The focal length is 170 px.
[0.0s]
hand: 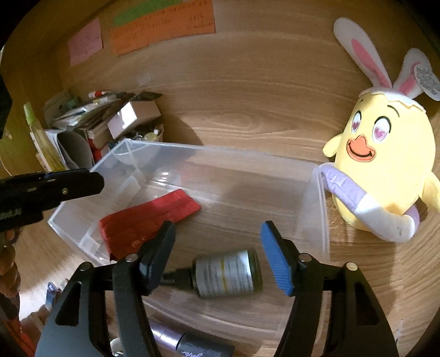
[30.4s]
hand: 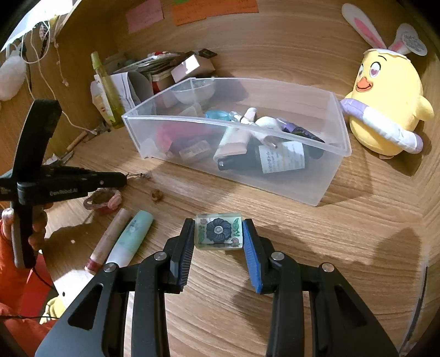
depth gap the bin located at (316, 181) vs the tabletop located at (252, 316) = 3 cm.
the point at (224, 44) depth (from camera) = 29 cm.
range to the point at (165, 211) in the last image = 18 cm.
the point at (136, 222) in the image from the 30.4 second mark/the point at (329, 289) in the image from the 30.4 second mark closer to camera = The point at (329, 289) in the image from the 30.4 second mark.
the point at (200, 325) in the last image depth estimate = 9 cm.
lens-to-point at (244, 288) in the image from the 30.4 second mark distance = 11 cm.
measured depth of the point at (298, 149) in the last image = 12 cm.
